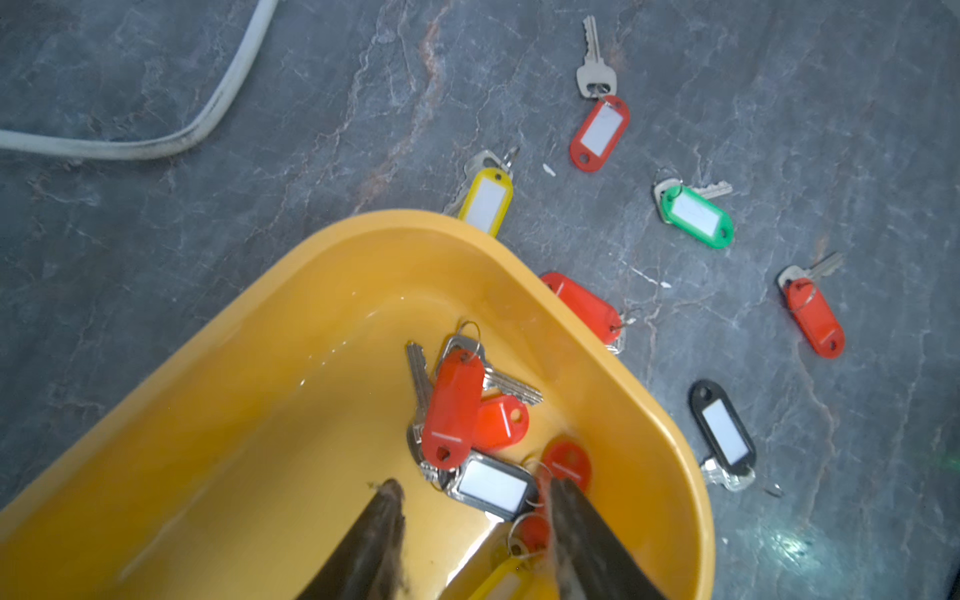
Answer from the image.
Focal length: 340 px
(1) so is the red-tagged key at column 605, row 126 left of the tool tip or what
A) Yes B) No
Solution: B
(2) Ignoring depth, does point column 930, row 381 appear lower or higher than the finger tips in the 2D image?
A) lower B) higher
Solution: B
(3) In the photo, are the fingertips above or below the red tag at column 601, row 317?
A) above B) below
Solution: B
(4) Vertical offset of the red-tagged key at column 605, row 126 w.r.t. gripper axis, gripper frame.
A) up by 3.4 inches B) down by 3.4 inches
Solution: A
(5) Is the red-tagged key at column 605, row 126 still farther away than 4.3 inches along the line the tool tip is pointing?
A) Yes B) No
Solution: A
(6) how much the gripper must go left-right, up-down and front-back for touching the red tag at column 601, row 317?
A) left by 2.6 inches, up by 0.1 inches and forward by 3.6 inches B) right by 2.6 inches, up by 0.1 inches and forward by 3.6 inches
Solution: B
